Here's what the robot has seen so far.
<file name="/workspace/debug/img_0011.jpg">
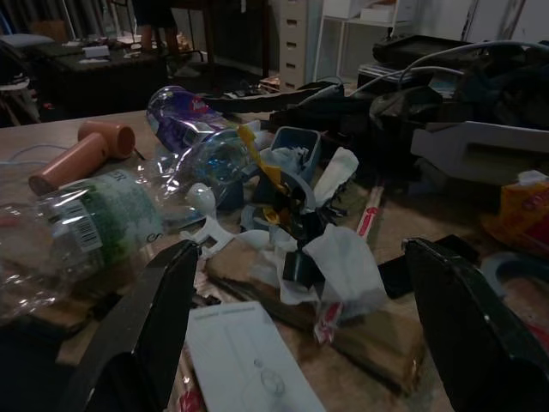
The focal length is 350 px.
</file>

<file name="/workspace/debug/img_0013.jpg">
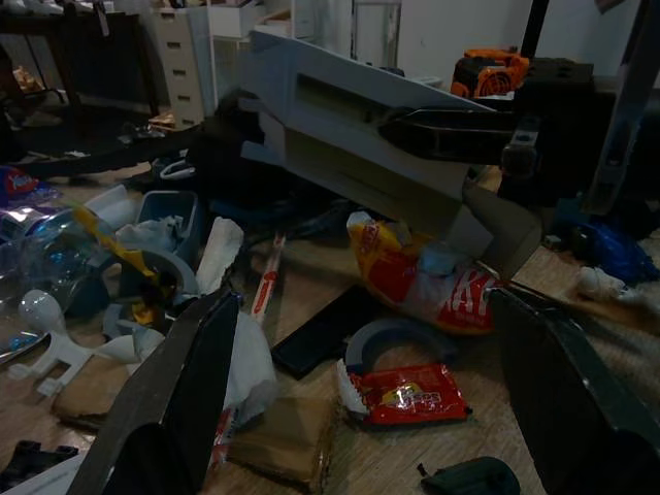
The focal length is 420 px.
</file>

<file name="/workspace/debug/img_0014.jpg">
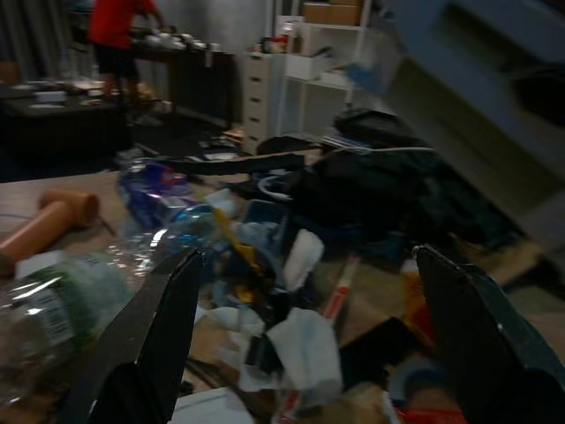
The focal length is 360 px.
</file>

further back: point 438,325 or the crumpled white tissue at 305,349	The crumpled white tissue at 305,349.
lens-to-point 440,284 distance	96 millimetres.
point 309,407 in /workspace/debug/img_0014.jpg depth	224 millimetres.
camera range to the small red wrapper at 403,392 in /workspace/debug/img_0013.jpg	233 millimetres.
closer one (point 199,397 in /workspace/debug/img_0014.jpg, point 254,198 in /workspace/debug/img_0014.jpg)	Point 199,397 in /workspace/debug/img_0014.jpg.
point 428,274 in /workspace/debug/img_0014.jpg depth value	102 millimetres.
